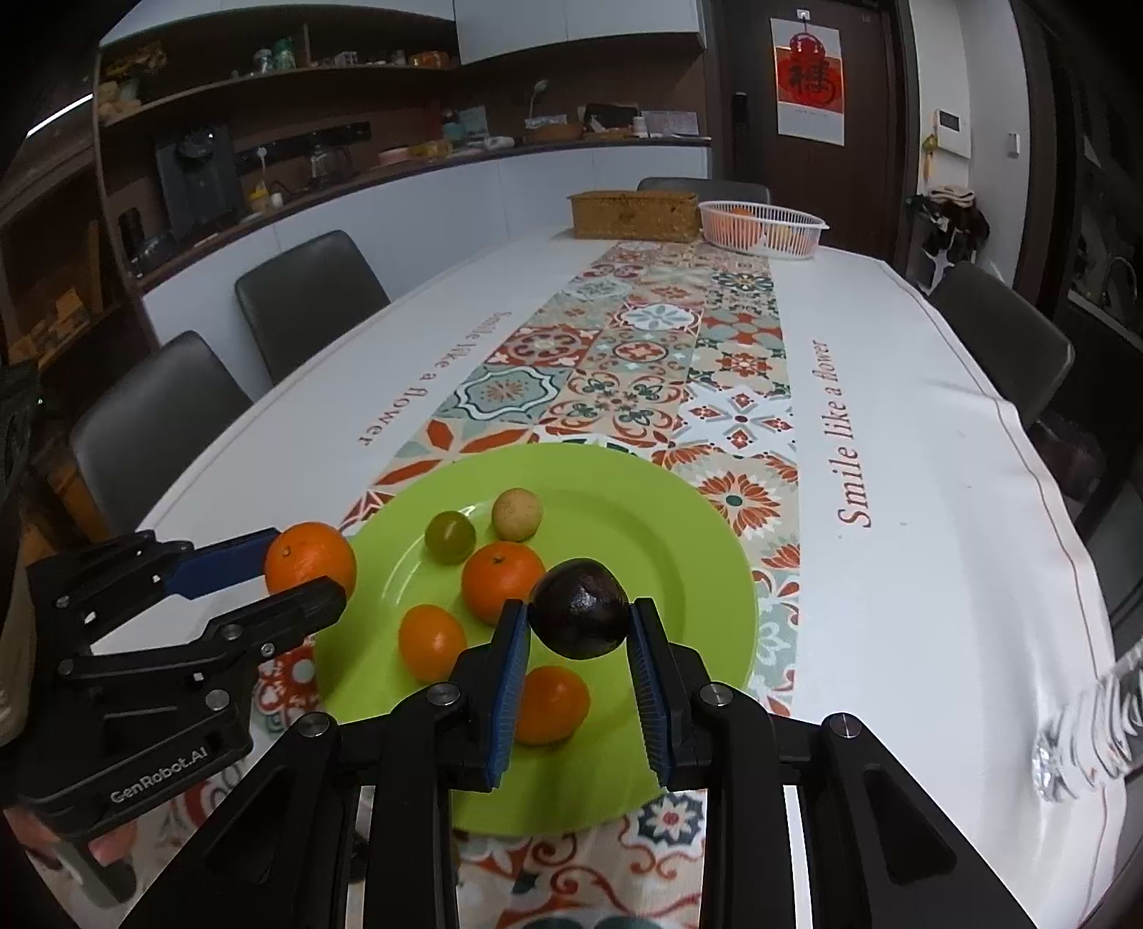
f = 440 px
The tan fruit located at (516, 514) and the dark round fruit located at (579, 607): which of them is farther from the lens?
It would be the tan fruit.
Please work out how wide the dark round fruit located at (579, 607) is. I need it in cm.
My estimate is 2.6 cm.
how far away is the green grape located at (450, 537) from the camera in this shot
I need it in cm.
Roughly 22.5 cm.
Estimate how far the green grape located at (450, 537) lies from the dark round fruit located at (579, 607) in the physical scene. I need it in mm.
Approximately 134 mm.
